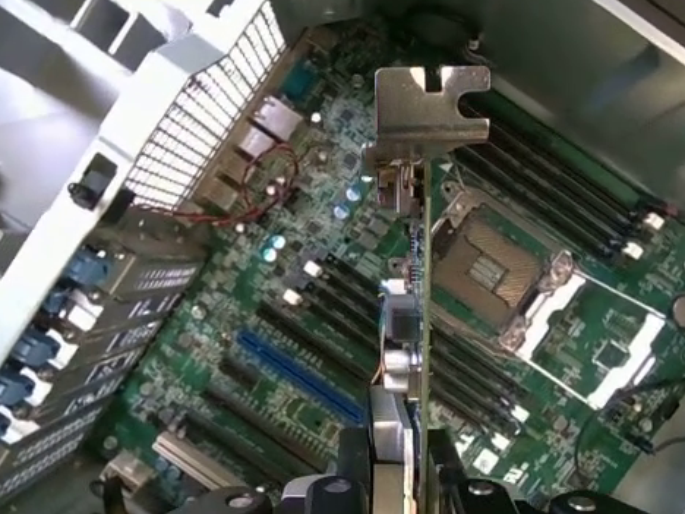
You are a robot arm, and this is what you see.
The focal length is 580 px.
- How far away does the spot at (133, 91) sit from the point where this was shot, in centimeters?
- 20.2 cm.
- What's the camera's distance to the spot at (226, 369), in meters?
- 0.344 m.
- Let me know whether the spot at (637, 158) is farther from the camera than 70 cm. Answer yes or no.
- No.
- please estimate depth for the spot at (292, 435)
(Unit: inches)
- 13.7 in.
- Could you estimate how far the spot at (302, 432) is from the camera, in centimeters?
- 34.9 cm.
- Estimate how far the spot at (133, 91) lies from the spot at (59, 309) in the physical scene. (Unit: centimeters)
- 10.3 cm.
